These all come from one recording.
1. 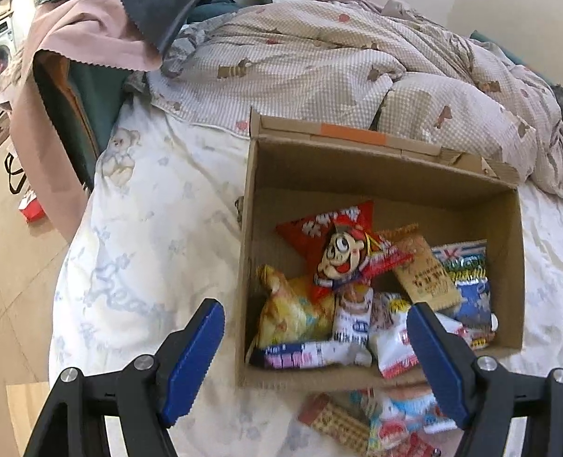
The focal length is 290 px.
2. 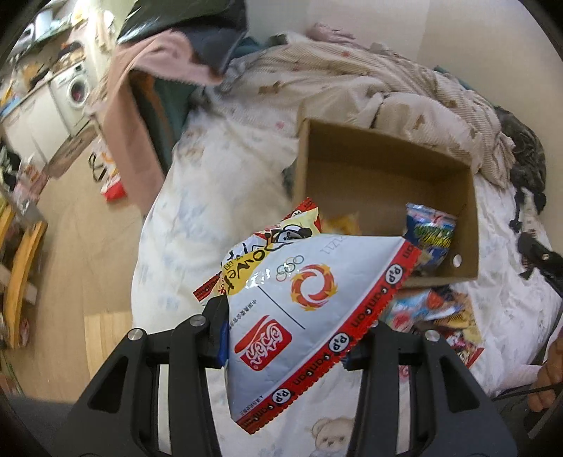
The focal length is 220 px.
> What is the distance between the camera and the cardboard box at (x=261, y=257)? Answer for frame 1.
The camera is 0.291 m from the cardboard box at (x=261, y=257).
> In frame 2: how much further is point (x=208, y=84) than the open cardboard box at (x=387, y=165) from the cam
Around 0.079 m deeper.
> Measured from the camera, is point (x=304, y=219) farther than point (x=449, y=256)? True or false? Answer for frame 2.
False.
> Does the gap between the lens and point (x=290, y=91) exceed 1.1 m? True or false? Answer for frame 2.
False.
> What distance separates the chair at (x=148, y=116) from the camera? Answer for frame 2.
Estimated at 0.363 m.
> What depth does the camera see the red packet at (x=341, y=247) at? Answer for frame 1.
Estimated at 0.240 m.
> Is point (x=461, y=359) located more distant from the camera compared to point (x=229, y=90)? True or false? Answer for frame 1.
False.
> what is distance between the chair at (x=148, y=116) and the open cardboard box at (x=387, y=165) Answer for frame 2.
About 0.486 m.
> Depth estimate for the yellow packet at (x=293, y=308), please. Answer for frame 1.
0.232 m from the camera.
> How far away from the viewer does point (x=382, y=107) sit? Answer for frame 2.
Around 0.442 m.
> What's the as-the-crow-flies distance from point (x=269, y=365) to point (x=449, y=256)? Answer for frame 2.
Around 0.363 m.
